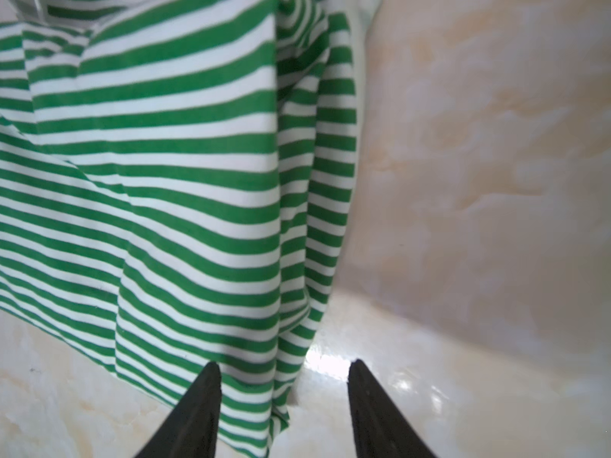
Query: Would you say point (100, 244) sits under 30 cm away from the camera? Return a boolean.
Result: True
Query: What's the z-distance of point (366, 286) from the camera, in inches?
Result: Approximately 4.8 in
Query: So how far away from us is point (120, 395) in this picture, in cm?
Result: Approximately 17.7 cm
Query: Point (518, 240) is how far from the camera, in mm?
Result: Approximately 106 mm
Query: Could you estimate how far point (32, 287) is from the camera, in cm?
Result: Approximately 14.0 cm
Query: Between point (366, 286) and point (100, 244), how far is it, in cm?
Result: Approximately 14.1 cm
